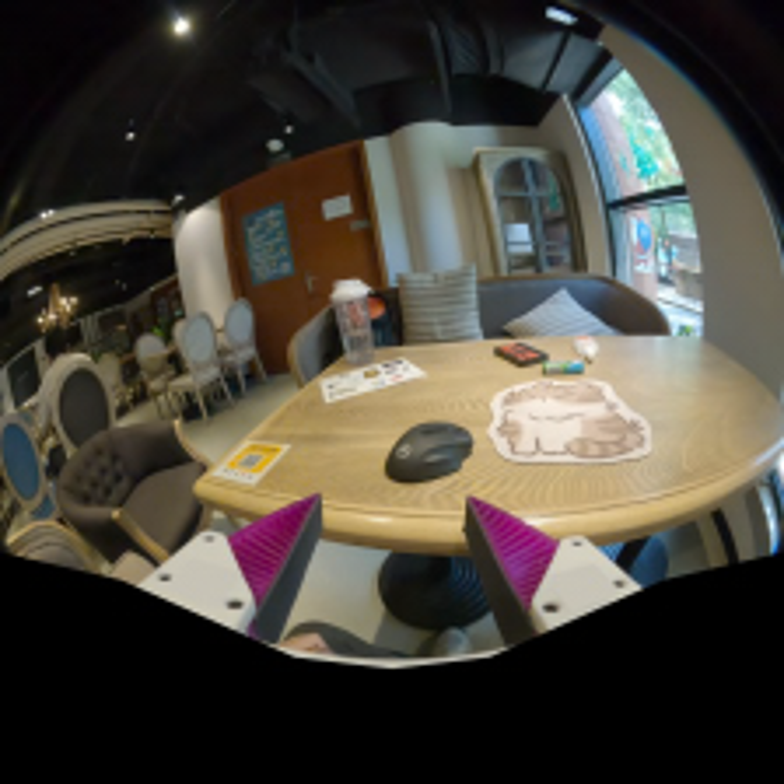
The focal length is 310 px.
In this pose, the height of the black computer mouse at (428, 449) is 0.037 meters.
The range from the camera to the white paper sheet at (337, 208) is 2.786 meters.
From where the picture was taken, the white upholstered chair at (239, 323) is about 2.993 meters away.
